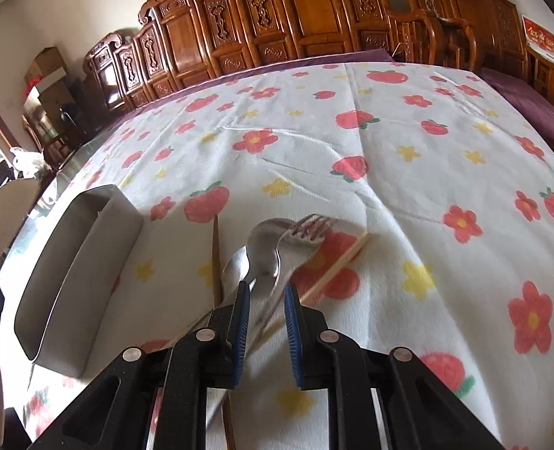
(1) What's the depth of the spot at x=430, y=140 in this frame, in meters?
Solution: ~0.209 meters.
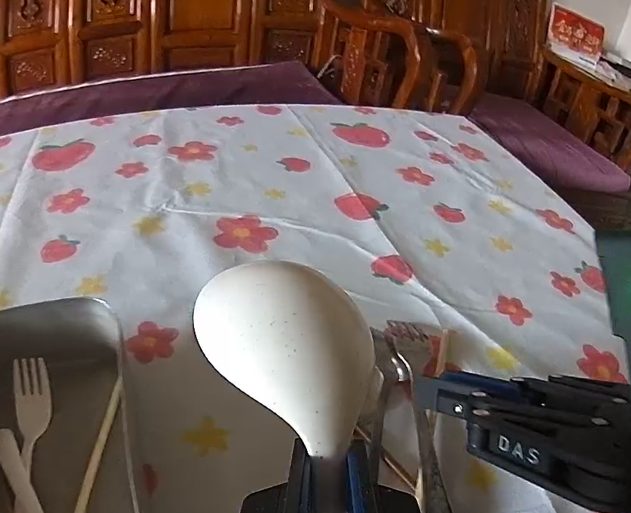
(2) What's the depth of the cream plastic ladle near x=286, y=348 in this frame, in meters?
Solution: ~0.115 meters.
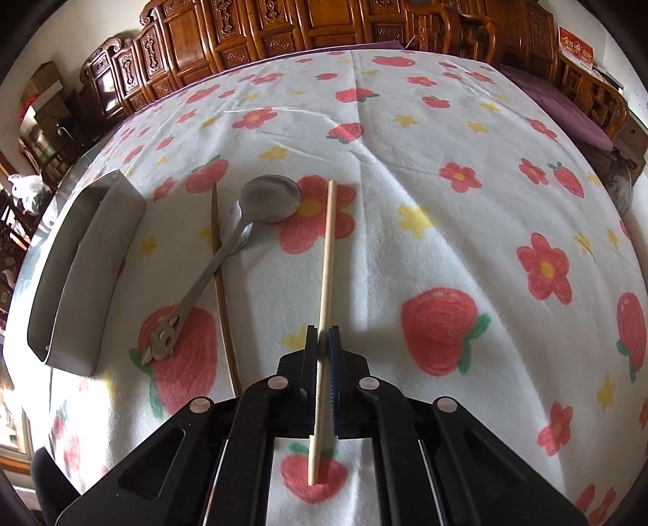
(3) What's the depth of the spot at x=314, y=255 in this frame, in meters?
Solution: ~0.153 meters.
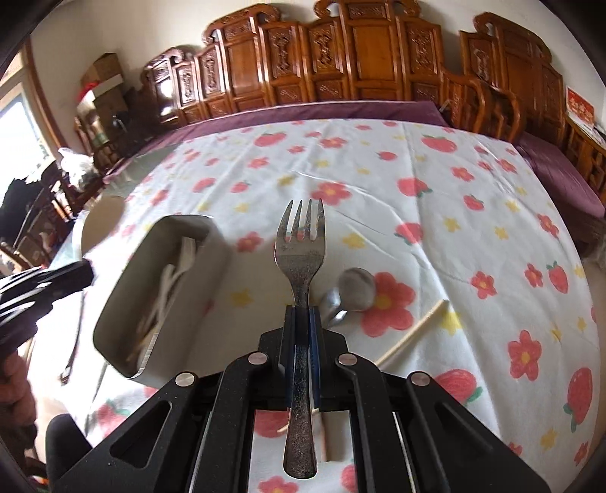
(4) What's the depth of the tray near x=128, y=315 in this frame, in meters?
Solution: ~0.244 meters.
